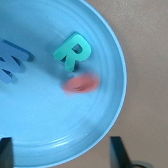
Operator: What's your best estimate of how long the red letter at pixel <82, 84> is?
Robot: ~3.5 centimeters
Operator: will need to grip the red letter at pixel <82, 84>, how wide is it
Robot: ~1.8 centimeters
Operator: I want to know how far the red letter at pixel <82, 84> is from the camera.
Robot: ~23.5 centimeters
